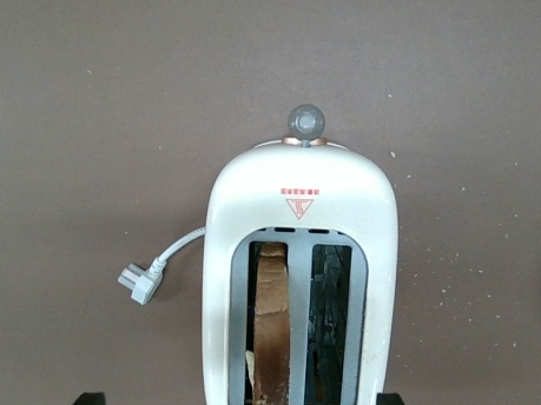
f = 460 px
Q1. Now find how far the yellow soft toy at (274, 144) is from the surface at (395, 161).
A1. I can't find the yellow soft toy in this picture.

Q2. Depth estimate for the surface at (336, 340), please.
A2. around 308 millimeters

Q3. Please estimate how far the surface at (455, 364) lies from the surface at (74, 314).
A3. around 404 millimeters

